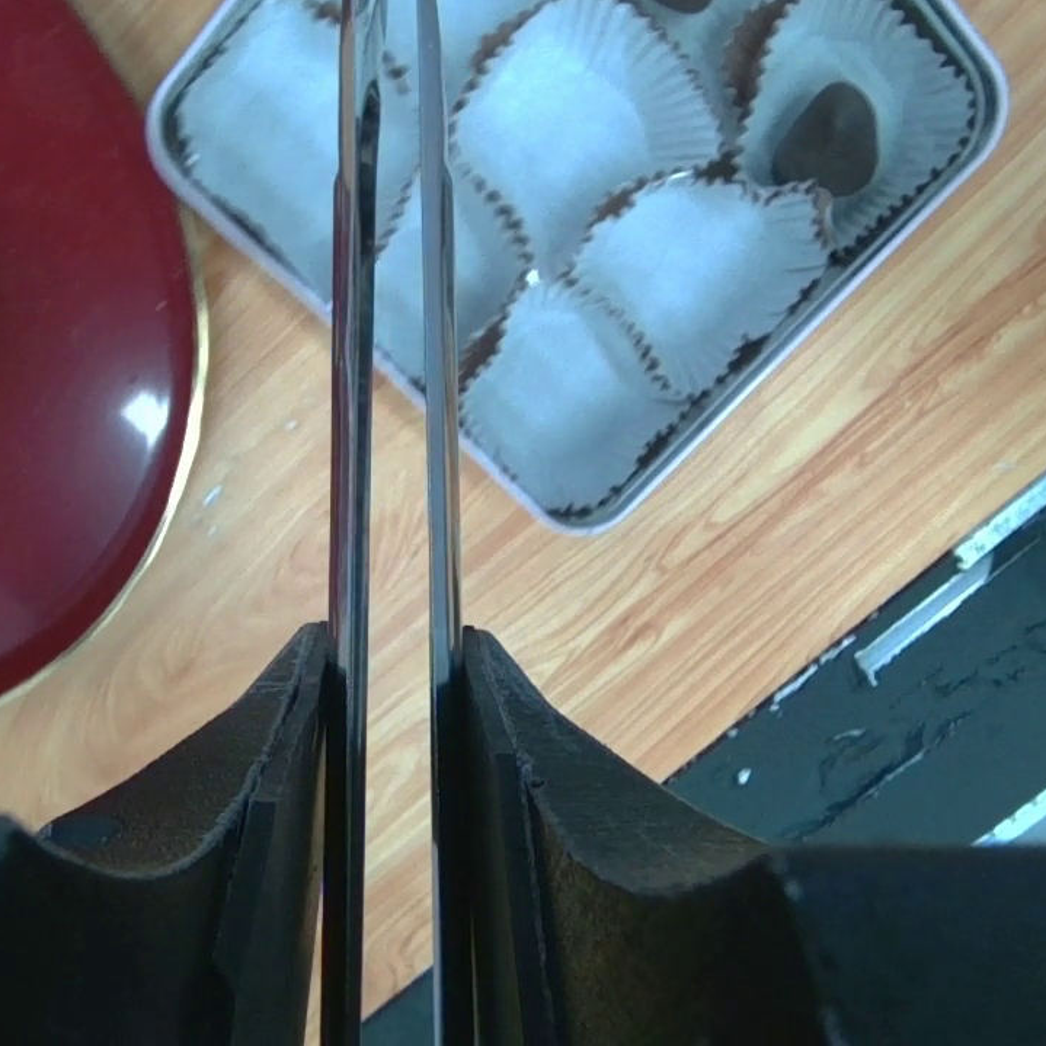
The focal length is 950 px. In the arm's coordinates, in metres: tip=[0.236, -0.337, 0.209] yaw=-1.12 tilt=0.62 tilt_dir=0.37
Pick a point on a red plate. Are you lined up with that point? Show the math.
Red plate: at (5, 502)
Going straight down, the gripper lands at: (369, 445)
Gap right in the image ≈ -0.131 m
Gap up in the image ≈ -0.020 m
Image right, in the arm's axes = (cos(yaw), sin(yaw)) = (cos(-1.12), sin(-1.12)) = (0.436, -0.900)
Image up, in the arm's axes = (-sin(yaw), cos(yaw)) = (0.900, 0.436)
Move = gap right × image right + gap up × image up = -0.131 × (0.436, -0.900) + (-0.020) × (0.900, 0.436) = (-0.075, 0.109) m
Goal = tip + move = (0.236, -0.337) + (-0.075, 0.109) = (0.161, -0.228) m
Length of the move = √((-0.075)² + 0.109²) = 0.132 m
Lined up (within 0.02 m)? 0.132 ≥ 0.02, so no
